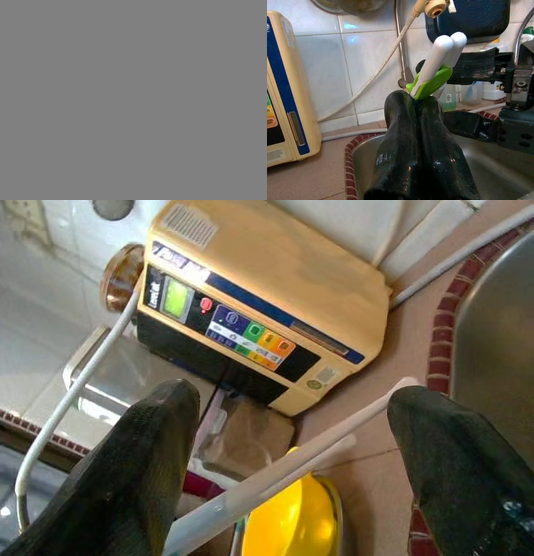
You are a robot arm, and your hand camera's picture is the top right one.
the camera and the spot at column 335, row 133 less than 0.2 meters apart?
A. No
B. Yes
A. No
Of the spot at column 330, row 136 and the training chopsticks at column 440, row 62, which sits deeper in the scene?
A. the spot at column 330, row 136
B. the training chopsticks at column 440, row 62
A. the spot at column 330, row 136
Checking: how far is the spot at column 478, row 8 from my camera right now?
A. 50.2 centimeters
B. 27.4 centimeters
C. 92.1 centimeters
A. 50.2 centimeters
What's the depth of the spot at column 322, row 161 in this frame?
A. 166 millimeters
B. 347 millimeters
B. 347 millimeters
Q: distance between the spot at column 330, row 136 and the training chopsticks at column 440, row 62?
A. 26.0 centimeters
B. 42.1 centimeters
B. 42.1 centimeters
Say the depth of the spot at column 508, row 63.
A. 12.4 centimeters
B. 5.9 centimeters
A. 12.4 centimeters
